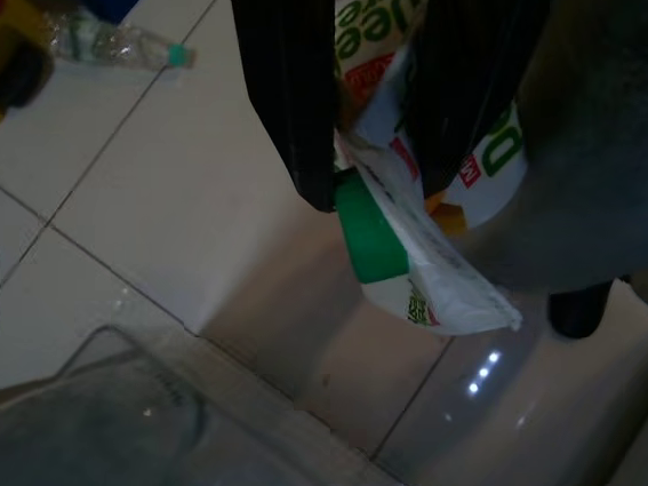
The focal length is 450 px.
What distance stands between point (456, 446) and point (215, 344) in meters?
0.35

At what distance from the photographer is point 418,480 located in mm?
583

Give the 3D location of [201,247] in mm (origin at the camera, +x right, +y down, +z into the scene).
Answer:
(-172, 7, 646)

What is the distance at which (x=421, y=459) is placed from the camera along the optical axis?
58.9 centimetres

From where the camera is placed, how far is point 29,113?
27.02 inches

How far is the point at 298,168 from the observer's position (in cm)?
8.6

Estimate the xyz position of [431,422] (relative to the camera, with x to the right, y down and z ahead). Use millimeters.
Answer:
(143, 238, 594)

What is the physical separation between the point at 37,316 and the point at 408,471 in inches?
22.02

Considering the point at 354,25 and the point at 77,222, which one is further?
the point at 77,222

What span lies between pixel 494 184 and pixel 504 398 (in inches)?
22.39

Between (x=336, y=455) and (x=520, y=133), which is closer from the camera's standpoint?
(x=520, y=133)

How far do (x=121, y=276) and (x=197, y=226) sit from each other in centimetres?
12.8

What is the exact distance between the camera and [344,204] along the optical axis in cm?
9.6

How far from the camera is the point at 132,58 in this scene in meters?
0.67

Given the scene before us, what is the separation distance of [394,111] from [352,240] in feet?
0.09

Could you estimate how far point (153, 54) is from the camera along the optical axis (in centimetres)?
66.8

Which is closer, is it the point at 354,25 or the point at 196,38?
the point at 354,25

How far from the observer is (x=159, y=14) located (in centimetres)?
69.9

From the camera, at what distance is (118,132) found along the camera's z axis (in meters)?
0.68

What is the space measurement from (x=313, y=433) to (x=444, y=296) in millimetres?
556

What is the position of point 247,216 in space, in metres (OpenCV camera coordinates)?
(-0.108, -0.037, 0.649)
